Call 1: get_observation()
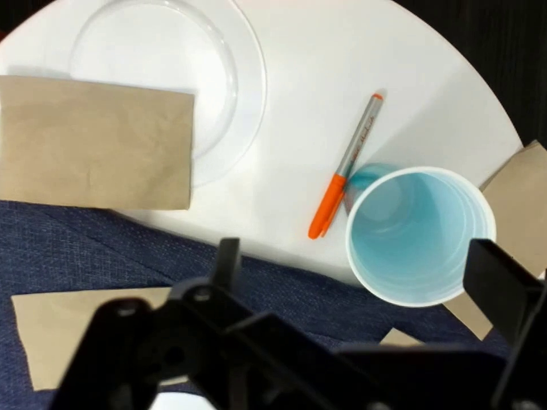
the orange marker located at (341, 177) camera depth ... 14.8 in
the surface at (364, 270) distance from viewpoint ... 12.5 in
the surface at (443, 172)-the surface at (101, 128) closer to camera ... the surface at (443, 172)
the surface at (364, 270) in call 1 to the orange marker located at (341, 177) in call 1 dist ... 3.8 in
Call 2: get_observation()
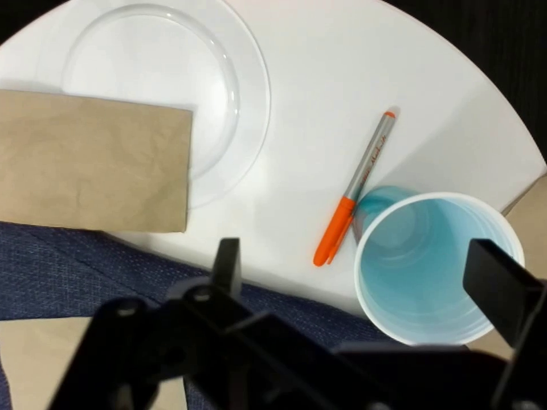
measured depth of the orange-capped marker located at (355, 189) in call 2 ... 13.7 in
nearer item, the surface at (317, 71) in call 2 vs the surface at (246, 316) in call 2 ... the surface at (246, 316) in call 2
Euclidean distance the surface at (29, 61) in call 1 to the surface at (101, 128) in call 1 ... 3.1 in
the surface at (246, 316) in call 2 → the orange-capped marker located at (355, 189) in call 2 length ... 10.3 in
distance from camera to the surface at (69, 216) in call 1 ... 14.7 in
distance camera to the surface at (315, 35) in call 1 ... 13.8 in
